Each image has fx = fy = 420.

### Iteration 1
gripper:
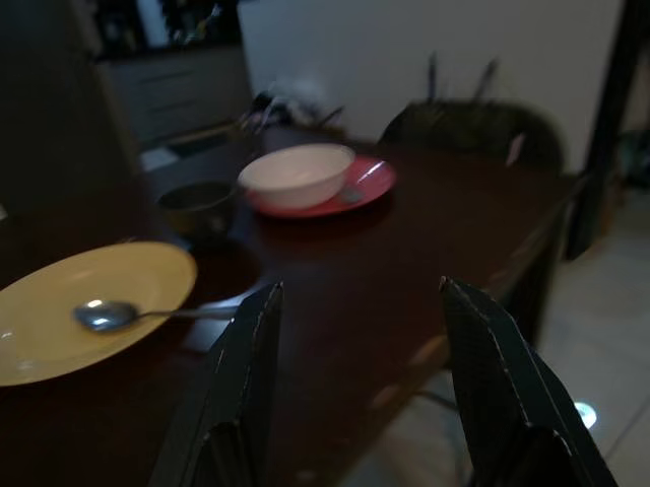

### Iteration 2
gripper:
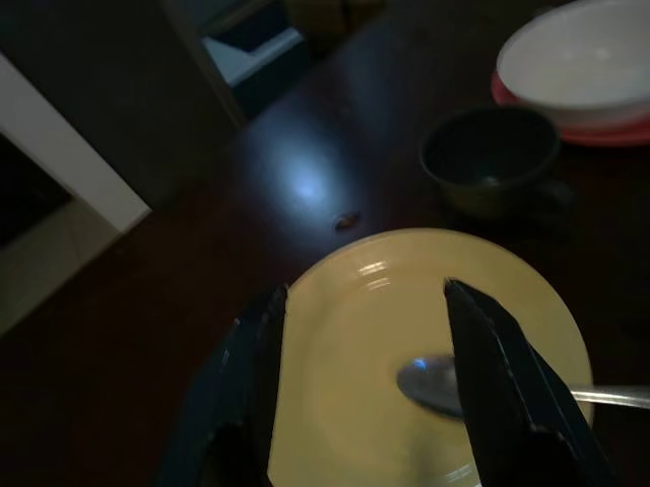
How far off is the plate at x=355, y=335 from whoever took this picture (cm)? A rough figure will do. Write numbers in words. Thirty centimetres.
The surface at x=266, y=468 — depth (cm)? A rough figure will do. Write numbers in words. Eight centimetres.
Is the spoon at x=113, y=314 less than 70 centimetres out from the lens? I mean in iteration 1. Yep.
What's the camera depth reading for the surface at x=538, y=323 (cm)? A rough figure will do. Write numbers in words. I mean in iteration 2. Twenty-six centimetres.
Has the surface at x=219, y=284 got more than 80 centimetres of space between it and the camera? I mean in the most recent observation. Nope.
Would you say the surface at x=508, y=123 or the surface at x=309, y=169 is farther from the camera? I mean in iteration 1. The surface at x=508, y=123.
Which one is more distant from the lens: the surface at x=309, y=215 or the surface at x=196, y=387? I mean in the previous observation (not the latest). The surface at x=309, y=215.
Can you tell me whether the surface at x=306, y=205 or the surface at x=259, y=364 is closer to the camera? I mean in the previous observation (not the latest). The surface at x=259, y=364.
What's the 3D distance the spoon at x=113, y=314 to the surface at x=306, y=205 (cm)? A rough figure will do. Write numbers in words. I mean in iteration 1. Twenty-eight centimetres.
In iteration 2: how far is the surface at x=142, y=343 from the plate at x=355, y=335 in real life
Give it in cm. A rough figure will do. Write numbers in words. Twenty-one centimetres.
